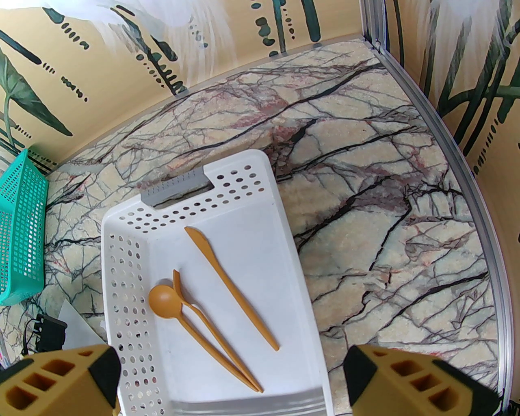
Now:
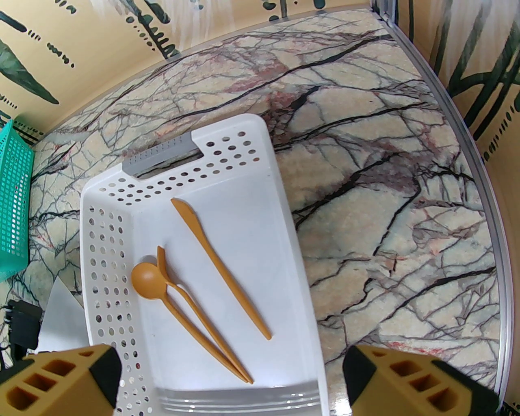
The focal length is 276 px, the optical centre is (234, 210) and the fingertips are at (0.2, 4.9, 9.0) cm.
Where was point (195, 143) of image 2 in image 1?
[207, 176]
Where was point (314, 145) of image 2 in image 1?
[313, 174]
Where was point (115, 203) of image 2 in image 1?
[133, 231]
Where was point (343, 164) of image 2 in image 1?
[339, 190]
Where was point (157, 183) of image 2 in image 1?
[172, 212]
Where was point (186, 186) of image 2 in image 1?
[198, 215]
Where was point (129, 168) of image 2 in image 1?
[147, 199]
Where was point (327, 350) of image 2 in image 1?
[331, 359]
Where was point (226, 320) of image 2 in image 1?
[238, 335]
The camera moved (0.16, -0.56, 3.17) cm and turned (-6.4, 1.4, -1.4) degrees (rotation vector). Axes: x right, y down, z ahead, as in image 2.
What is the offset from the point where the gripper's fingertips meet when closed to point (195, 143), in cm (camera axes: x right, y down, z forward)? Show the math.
In image 1: (207, 176)
Lens distortion: small
Without the rotation = (207, 176) rotated by (6.4, -1.4, 1.4) degrees = (201, 143)
Disparity in x = 201 - 195 = 6 px, too small to triangulate
Estimated depth: about 23.8 cm
Right of the camera: about -3.5 cm
Down from the camera: about -6.0 cm
Offset = (right, down, depth) - fingertips = (-3.5, -6.0, 23.8) - (0.2, 4.9, 9.0) = (-3.7, -10.9, 14.8) cm
Between the fingers? no
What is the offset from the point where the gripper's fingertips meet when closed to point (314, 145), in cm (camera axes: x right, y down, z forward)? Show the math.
In image 1: (313, 174)
Lens distortion: small
Without the rotation = (313, 174) rotated by (6.4, -1.4, 1.4) degrees = (309, 144)
Disparity in x = 309 - 314 = -5 px, too small to triangulate
Estimated depth: about 28.1 cm
Right of the camera: about 8.7 cm
Down from the camera: about -7.0 cm
Offset = (right, down, depth) - fingertips = (8.7, -7.0, 28.1) - (0.2, 4.9, 9.0) = (8.5, -11.9, 19.1) cm
Between the fingers? no
